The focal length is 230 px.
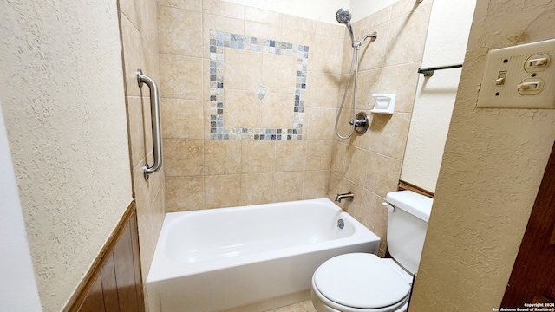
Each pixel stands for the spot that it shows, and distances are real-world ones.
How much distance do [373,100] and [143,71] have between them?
1385mm

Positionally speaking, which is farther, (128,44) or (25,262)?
(128,44)

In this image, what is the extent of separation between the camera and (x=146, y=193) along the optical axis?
1.08 metres

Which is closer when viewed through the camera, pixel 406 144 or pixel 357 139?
pixel 406 144

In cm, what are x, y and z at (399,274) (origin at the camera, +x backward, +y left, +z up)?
(-120, -65, -63)

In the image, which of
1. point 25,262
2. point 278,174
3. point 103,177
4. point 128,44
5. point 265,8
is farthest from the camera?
point 278,174

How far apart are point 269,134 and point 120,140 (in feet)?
3.94

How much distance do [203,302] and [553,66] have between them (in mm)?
1553

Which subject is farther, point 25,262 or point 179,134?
point 179,134

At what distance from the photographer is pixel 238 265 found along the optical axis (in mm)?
1263

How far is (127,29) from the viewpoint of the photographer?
834 millimetres

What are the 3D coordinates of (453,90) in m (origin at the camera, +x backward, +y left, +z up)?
(-1.09, -0.85, 0.31)

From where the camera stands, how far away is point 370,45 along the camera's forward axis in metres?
1.57

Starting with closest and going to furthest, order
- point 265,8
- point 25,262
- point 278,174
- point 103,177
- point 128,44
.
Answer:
point 25,262, point 103,177, point 128,44, point 265,8, point 278,174

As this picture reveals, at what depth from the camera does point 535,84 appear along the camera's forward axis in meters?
0.36

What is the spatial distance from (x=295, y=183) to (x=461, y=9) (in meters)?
1.53

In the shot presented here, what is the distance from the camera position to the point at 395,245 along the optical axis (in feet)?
4.31

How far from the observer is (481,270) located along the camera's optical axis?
0.44 m

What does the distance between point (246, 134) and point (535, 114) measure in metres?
1.57

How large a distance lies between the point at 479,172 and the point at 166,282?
1.34 meters

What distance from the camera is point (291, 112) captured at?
1.87 m

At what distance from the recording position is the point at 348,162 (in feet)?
6.06

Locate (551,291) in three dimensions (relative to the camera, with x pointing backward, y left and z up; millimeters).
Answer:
(-338, -409, -203)
